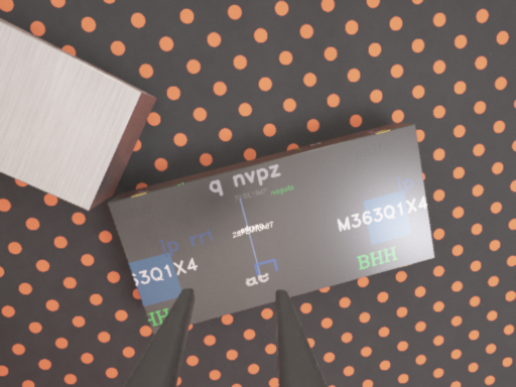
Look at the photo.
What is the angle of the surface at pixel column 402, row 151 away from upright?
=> 90 deg
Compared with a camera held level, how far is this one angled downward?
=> 78 deg
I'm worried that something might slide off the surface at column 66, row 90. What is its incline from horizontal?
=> 0 deg
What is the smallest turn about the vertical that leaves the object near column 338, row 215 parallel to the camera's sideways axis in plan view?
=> 14 deg
